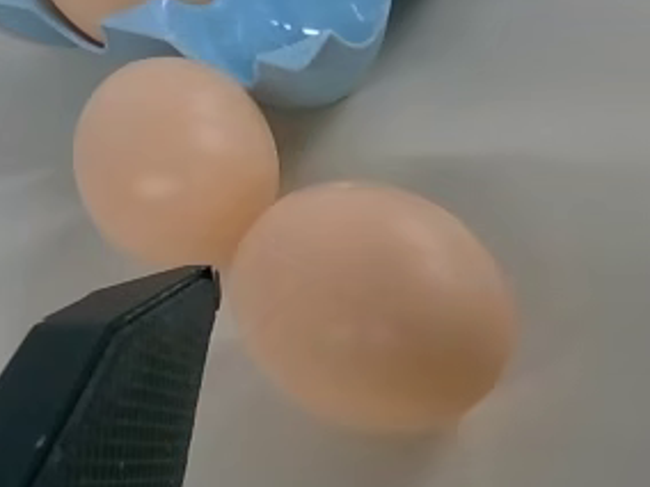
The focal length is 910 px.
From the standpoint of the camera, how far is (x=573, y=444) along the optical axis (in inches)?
5.63

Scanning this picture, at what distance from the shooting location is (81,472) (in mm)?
69

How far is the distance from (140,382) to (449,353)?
66 mm

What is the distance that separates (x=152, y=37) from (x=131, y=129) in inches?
1.58

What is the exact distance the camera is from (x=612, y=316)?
15.7 centimetres

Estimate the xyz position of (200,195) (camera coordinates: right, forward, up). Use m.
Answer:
(-0.024, 0.180, 0.009)

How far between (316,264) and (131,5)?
0.113 metres

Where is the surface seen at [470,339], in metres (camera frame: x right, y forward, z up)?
(0.022, 0.137, -0.015)

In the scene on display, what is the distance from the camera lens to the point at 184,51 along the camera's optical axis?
0.689 feet

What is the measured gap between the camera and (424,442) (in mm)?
153

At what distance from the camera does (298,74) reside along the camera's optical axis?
0.195m

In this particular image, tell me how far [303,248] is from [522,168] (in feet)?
0.228

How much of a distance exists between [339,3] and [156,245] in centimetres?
7.9

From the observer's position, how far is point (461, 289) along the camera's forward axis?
13.7 centimetres

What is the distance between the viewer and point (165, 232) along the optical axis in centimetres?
18.3

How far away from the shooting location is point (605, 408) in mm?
145

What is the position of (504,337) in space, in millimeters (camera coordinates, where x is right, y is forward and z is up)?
(29, 143, -15)

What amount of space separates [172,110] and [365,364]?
6.9 cm
